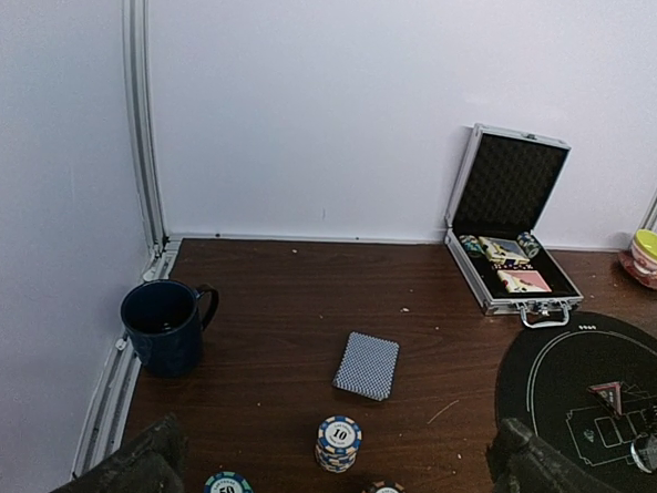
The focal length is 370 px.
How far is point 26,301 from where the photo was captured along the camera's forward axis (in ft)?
0.909

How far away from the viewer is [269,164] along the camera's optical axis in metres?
0.613

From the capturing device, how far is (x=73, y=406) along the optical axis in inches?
13.64

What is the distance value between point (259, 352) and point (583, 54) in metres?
0.750

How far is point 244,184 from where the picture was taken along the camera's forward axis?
24.75 inches

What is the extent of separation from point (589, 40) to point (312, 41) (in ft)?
1.690

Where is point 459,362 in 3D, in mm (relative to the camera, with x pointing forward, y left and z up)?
(462, -175, -155)

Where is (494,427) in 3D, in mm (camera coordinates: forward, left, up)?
(379, -198, -215)

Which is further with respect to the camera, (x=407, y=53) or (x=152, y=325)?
(x=407, y=53)

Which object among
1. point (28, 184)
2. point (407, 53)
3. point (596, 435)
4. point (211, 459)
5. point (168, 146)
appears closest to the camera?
point (28, 184)

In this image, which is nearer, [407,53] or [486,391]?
[486,391]

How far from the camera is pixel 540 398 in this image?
411 mm

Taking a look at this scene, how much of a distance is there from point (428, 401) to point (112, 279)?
464 mm

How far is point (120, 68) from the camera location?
0.446 meters

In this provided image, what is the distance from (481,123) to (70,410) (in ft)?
2.463

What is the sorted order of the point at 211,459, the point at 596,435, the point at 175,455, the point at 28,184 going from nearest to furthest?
the point at 175,455, the point at 28,184, the point at 211,459, the point at 596,435

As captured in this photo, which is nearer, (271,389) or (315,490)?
(315,490)

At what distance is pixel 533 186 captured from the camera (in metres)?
0.638

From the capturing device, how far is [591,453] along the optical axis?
0.336 m

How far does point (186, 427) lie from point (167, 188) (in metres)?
0.420

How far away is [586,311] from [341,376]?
0.481 meters

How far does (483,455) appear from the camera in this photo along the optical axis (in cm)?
34.8

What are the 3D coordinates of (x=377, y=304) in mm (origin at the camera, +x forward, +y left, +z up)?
(547, -72, -85)
